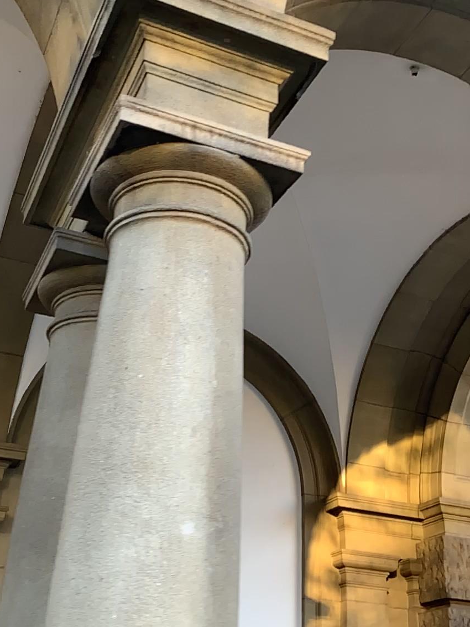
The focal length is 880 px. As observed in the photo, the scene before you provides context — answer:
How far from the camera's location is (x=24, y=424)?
2.71 m

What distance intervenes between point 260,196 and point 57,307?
0.88 metres

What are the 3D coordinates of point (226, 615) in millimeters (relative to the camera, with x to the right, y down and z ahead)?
(-15, 605, 1814)

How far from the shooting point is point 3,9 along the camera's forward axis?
4.13 m

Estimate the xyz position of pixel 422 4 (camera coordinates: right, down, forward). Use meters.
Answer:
(0.87, -1.43, 3.99)

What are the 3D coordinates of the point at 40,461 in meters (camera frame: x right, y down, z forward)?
(-0.56, 0.42, 2.57)

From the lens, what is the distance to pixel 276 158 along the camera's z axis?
2.23m

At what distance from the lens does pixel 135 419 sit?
6.27 ft

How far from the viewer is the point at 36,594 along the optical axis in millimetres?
2350

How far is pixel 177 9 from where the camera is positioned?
7.49 ft

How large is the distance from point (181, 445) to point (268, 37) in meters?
1.14

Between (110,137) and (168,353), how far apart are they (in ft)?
1.99

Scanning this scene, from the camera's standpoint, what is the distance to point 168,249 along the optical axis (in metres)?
2.10

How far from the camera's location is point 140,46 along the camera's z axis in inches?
90.7

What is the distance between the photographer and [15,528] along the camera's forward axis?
2.51 metres
